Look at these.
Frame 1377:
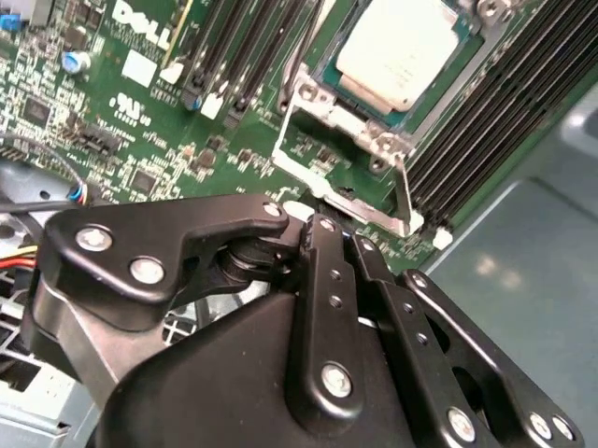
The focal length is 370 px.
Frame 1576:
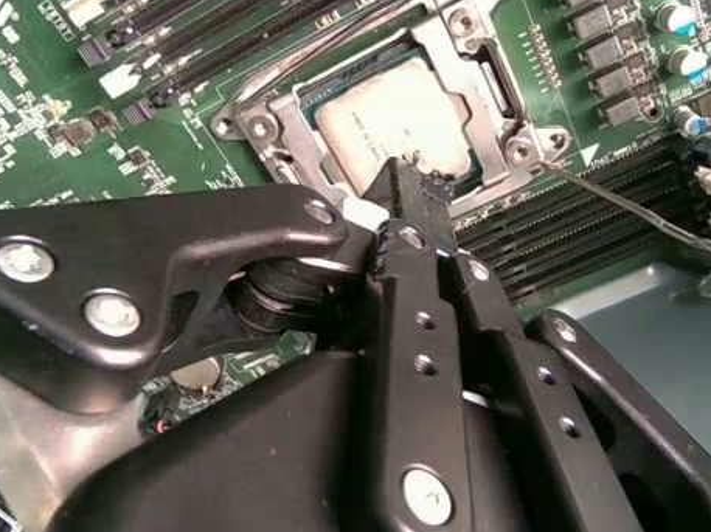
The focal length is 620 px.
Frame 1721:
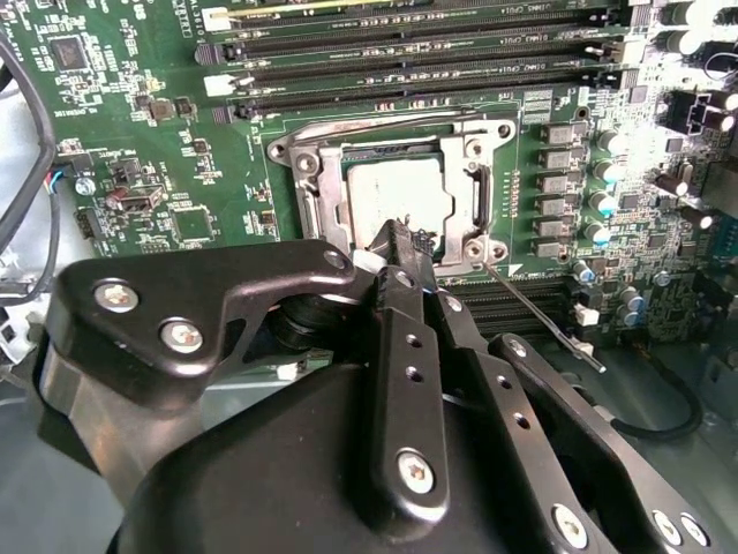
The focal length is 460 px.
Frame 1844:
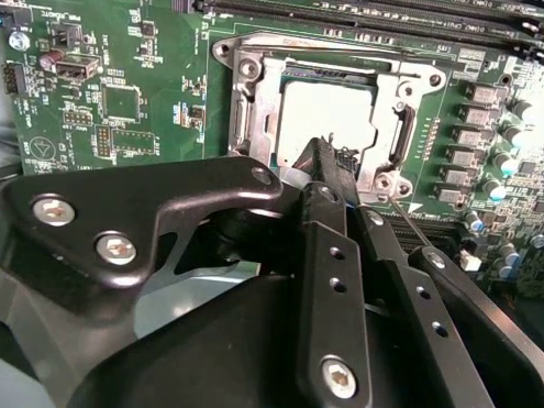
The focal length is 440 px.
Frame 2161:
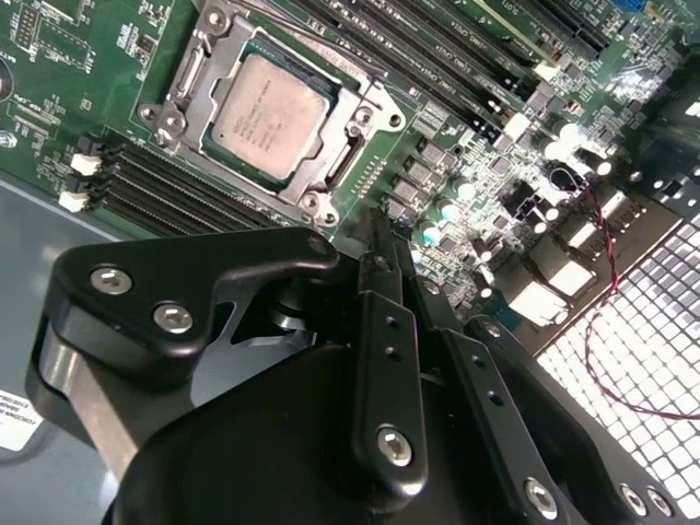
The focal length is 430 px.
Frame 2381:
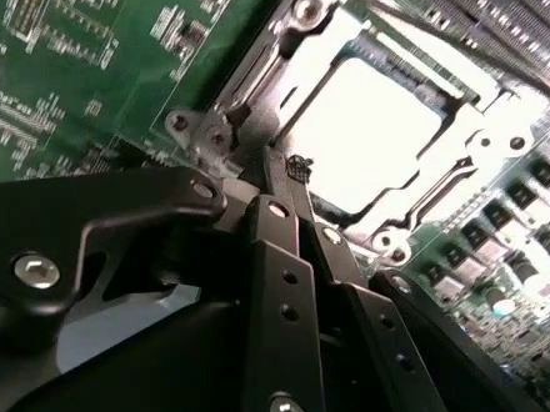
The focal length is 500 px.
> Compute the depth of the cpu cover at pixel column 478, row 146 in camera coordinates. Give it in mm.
160
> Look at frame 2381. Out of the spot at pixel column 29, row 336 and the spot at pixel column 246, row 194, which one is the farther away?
spot at pixel column 246, row 194
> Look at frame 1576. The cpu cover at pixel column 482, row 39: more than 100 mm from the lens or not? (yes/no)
yes
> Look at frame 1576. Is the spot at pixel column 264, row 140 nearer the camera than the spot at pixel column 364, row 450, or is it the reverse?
spot at pixel column 364, row 450
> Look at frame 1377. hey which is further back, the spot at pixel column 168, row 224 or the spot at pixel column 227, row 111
spot at pixel column 227, row 111
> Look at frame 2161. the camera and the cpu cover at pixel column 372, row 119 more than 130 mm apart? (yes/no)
yes
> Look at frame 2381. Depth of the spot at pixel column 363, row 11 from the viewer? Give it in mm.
139
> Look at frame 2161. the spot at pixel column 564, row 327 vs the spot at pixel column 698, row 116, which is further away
spot at pixel column 564, row 327
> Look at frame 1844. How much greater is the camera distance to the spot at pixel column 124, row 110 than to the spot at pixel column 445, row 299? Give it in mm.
97
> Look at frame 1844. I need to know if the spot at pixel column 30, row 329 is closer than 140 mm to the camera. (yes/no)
yes
